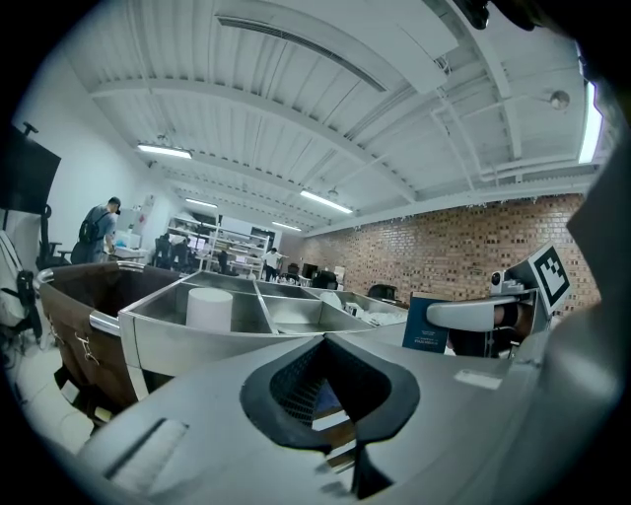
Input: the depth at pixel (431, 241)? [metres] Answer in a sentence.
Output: By my estimate, pixel (431, 241) is 1.99 meters from the camera.
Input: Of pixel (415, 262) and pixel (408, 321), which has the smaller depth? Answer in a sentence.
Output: Measured from the camera, the closer of pixel (415, 262) and pixel (408, 321) is pixel (408, 321).
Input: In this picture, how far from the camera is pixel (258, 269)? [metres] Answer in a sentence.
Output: Pixel (258, 269) sits 4.25 meters from the camera.
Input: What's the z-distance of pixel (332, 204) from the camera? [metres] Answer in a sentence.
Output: Pixel (332, 204) has a depth from the camera of 2.70 meters.
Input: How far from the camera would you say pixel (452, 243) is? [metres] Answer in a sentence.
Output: The picture puts pixel (452, 243) at a depth of 1.69 meters.
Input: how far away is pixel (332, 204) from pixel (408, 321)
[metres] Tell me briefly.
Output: Straight-line distance, pixel (408, 321) to pixel (332, 204): 2.73 meters.
